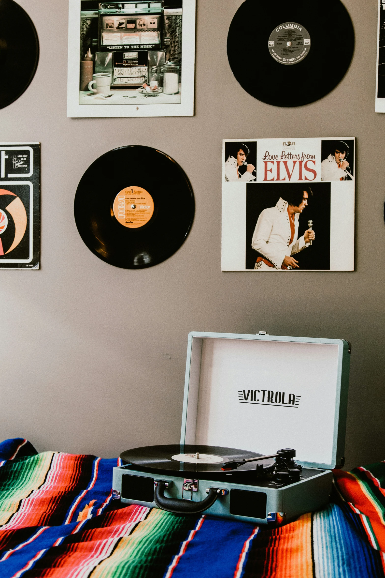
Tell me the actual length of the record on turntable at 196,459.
About 0.30 m.
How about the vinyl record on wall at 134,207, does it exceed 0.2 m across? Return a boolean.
True
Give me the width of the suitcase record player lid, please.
About 0.34 m.
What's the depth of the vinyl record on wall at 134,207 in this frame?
About 1.76 m.
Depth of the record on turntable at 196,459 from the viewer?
About 1.39 m.
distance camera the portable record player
About 1.55 m.
